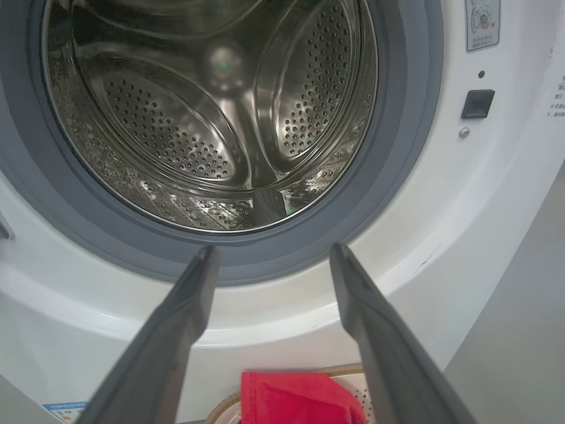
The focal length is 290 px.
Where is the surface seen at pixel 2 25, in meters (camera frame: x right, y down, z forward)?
(-0.175, -0.118, 0.168)

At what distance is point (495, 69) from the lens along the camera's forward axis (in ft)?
0.737

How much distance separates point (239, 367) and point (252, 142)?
1.410ft

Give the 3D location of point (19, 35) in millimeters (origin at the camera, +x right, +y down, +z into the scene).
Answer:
(-187, -127, 194)

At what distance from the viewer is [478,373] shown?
20.46 inches

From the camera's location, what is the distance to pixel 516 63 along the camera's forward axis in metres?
0.220

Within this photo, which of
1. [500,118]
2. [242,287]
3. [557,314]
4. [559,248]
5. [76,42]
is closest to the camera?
[500,118]

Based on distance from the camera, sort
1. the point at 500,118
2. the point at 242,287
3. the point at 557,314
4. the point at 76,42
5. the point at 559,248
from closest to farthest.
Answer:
the point at 500,118, the point at 242,287, the point at 76,42, the point at 557,314, the point at 559,248

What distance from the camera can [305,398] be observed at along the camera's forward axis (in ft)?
1.179

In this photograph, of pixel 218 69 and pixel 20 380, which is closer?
pixel 20 380

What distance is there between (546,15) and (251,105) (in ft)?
1.490

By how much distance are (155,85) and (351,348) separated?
56.2 cm

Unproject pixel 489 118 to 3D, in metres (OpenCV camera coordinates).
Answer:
(0.175, -0.079, 0.244)

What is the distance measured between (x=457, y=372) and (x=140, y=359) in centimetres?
64.4

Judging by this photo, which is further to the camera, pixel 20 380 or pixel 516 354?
pixel 516 354

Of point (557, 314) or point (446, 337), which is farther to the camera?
point (557, 314)

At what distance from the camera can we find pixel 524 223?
0.965 ft

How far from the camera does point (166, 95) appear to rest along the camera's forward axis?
21.68 inches

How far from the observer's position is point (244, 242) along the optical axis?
13.05 inches

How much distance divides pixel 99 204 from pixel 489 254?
414 millimetres

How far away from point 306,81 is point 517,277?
0.710 metres

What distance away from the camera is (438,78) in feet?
0.728

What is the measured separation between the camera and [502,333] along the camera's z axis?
0.589 metres
